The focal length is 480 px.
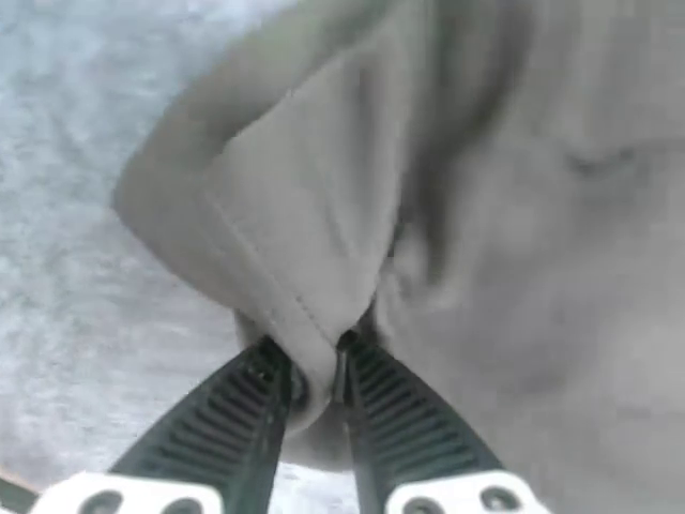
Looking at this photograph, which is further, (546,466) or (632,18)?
(546,466)

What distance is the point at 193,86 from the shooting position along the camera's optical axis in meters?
0.112

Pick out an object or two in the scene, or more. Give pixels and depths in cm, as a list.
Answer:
- shirt (450,193): 12.2 cm

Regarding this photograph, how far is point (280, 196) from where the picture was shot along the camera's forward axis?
0.122 metres

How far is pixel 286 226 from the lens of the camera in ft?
0.409

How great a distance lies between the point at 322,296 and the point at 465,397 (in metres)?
0.061

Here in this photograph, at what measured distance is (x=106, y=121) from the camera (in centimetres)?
11.8

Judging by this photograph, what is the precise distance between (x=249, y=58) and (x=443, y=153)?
50 millimetres

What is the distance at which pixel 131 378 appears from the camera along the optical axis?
159mm

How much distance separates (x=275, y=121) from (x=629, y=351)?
0.117 meters

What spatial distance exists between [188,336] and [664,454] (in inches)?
6.26

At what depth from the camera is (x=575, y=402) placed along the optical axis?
0.150 m

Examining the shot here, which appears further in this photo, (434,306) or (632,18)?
(434,306)

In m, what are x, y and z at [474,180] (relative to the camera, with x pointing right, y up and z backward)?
(0.030, 0.019, -0.119)

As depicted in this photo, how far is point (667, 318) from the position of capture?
0.134 m

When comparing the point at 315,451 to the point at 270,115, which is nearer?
the point at 270,115

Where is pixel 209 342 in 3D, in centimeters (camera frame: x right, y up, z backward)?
(-4.5, -2.6, -15.1)

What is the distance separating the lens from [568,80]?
10.8 cm
